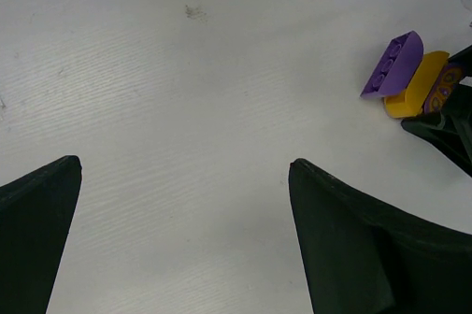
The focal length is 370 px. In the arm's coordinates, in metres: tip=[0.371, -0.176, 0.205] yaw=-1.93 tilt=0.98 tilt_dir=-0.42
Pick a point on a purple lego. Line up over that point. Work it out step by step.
Purple lego: at (399, 62)
Where the gripper would land: (172, 161)
Offset right in the image ≈ 0.198 m
Offset up in the image ≈ 0.087 m
Image right, in the arm's axes = (cos(yaw), sin(yaw)) = (cos(-1.93), sin(-1.93)) = (-0.352, -0.936)
Image up, in the arm's axes = (-sin(yaw), cos(yaw)) = (0.936, -0.352)
Move = offset right × image right + offset up × image up = 0.198 × (-0.352, -0.936) + 0.087 × (0.936, -0.352) = (0.012, -0.216) m
Target = tip + move = (0.371, -0.176) + (0.012, -0.216) = (0.383, -0.392) m
Length of the move = √(0.012² + (-0.216)²) = 0.216 m
Already lined up (within 0.02 m)? 0.216 ≥ 0.02, so no
